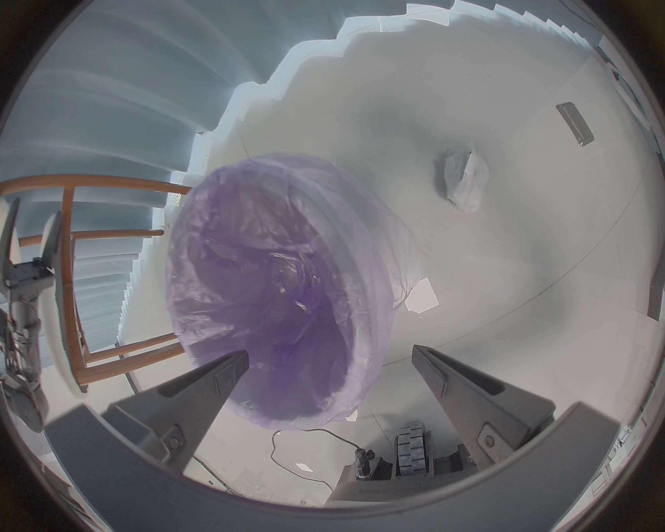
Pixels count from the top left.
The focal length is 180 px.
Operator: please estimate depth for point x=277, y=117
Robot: approximately 34.3 centimeters
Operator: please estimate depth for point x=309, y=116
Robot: approximately 31.8 centimeters
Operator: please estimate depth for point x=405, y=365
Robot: approximately 30.5 centimeters
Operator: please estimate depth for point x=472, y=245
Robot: approximately 25.0 centimeters
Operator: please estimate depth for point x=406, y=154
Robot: approximately 26.9 centimeters
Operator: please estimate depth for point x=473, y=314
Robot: approximately 25.7 centimeters
